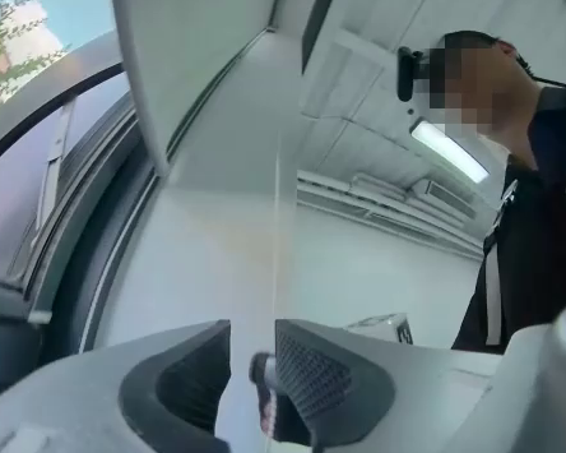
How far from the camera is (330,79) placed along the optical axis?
1289 mm

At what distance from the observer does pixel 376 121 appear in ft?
5.083

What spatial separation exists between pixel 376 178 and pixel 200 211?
2263 millimetres

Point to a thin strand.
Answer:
[277, 239]

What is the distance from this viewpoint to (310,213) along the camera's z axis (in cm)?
222.7

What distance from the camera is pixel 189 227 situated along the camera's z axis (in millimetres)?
248

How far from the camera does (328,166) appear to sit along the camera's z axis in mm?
2069

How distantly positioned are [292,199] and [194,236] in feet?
0.555

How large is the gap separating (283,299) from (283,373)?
0.511 feet

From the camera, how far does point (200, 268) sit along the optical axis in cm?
23.1

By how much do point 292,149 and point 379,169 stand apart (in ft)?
6.474

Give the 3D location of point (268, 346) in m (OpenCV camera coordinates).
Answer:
(-0.014, 0.150, 0.217)

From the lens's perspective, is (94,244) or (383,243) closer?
(94,244)

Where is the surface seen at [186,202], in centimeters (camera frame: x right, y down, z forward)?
(-14.2, -3.7, 26.2)

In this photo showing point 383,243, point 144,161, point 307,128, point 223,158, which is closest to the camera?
point 144,161

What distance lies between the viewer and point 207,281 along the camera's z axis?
0.744 ft

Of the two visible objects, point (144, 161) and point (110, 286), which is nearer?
point (110, 286)

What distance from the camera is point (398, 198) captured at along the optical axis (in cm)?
210.9
